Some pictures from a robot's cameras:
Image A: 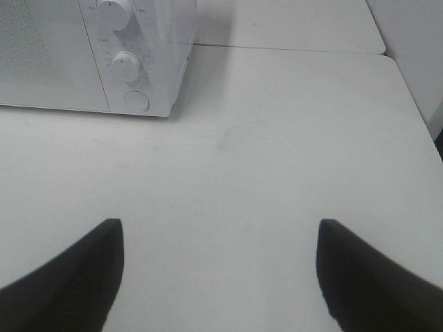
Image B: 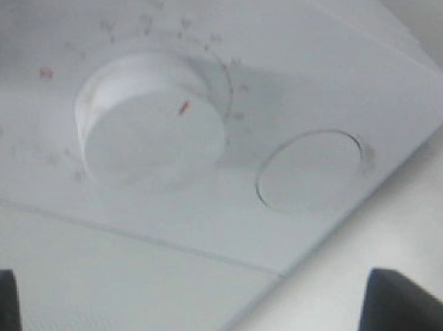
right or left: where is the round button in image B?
right
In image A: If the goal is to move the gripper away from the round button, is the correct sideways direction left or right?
right
